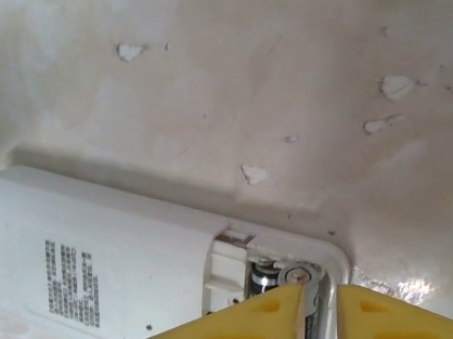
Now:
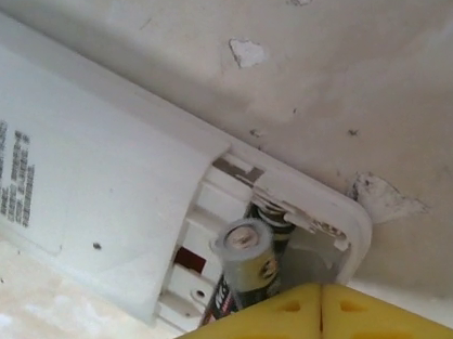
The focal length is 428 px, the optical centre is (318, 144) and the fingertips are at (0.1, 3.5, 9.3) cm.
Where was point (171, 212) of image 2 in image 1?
[193, 283]
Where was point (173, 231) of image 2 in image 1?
[197, 297]
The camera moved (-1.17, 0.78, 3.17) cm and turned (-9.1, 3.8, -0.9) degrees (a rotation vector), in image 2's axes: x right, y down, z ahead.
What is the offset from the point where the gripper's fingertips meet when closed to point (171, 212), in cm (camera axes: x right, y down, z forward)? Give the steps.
Match in image 1: (193, 283)
Lens distortion: small
Corrected for the turn = (193, 283) rotated by (9.1, -3.8, 0.9) degrees = (165, 211)
Disparity in x = 165 - 171 = -6 px, too small to triangulate
Depth by eye ≈ 8.8 cm
Right of the camera = (x - centre x) * depth / focal length = (171 - 318) * 8.8 / 428 = -3.0 cm
Down from the camera = (y - centre y) * depth / focal length = (212 - 144) * 8.8 / 428 = 1.4 cm
From the fingertips = (right, down, depth) - fingertips = (-3.0, 1.4, 8.8) - (0.1, 3.5, 9.3) = (-3.1, -2.1, -0.5) cm
Between the fingers? no
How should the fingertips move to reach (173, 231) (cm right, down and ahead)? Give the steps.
Match in image 1: (197, 297)
Lens distortion: small
Corrected for the turn = (197, 297) rotated by (9.1, -3.8, 0.9) degrees = (170, 224)
Disparity in y = 224 - 231 = -7 px, too small to triangulate
Depth by eye ≈ 8.9 cm
Right of the camera = (x - centre x) * depth / focal length = (173 - 318) * 8.9 / 428 = -3.0 cm
Down from the camera = (y - centre y) * depth / focal length = (231 - 144) * 8.9 / 428 = 1.8 cm
From the fingertips = (right, down, depth) - fingertips = (-3.0, 1.8, 8.9) - (0.1, 3.5, 9.3) = (-3.1, -1.7, -0.4) cm
Between the fingers? maybe
